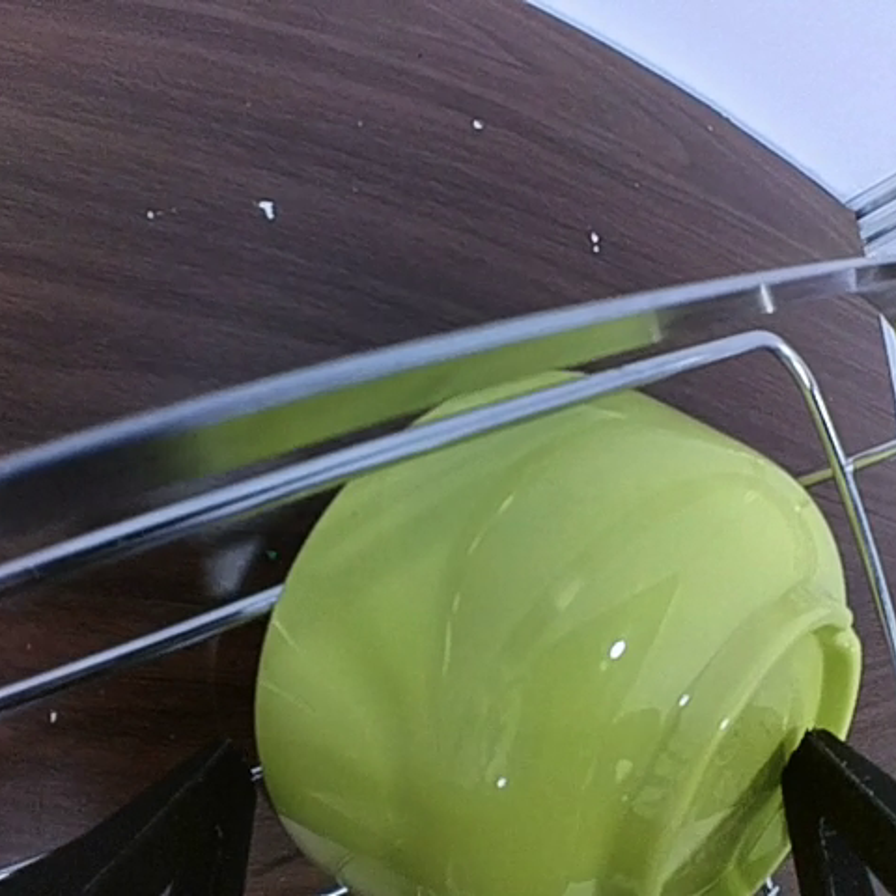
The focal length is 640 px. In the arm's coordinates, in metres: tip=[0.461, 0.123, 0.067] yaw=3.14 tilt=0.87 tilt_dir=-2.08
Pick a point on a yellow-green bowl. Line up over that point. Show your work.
Yellow-green bowl: pixel (559, 616)
Where the gripper would land: (521, 782)
Offset right in the picture ≈ -0.012 m (as if seen from straight overhead; perspective puts the point's pixel right of the landing spot)
Offset up in the picture ≈ 0.026 m
Picture right, in the arm's axes = (cos(yaw), sin(yaw)) = (cos(3.14), sin(3.14)) = (-1.000, 0.002)
Picture up, in the arm's axes = (-sin(yaw), cos(yaw)) = (-0.002, -1.000)
Move = offset right × picture right + offset up × picture up = -0.012 × (-1.000, 0.002) + 0.026 × (-0.002, -1.000) = (0.012, -0.026) m
Target = tip + move = (0.461, 0.123) + (0.012, -0.026) = (0.473, 0.097) m
Distance to move = √(0.012² + (-0.026)²) = 0.029 m
Lined up to begin with (within 0.02 m)? 0.029 ≥ 0.02, so no
